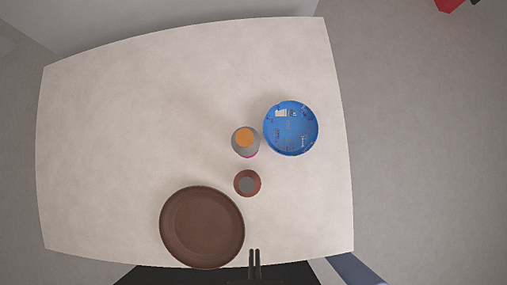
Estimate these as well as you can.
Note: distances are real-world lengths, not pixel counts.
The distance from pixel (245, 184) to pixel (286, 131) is 7.3 inches.
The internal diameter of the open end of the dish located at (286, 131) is 4.8 inches.
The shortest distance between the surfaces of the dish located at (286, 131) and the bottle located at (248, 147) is 0.6 inches.
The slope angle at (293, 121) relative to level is 0 deg.
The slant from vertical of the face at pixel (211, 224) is 90 deg.
